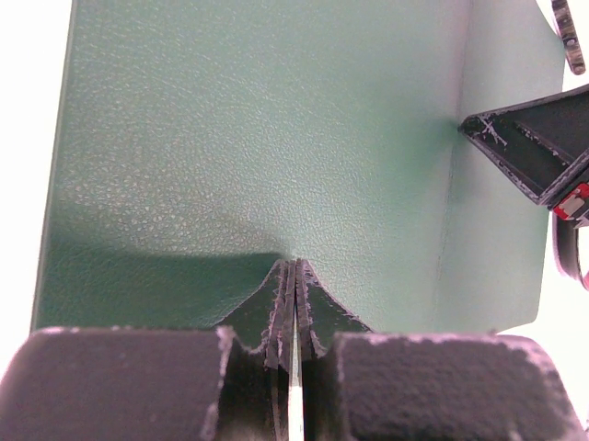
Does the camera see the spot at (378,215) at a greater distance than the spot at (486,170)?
No
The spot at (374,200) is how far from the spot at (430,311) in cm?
~8.9 centimeters
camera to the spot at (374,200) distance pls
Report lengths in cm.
~19.1 centimeters
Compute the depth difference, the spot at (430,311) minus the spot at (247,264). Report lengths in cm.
~8.5 centimeters
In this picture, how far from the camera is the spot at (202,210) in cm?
~13.0 centimeters
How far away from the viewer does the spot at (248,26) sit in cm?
~13.7 centimeters
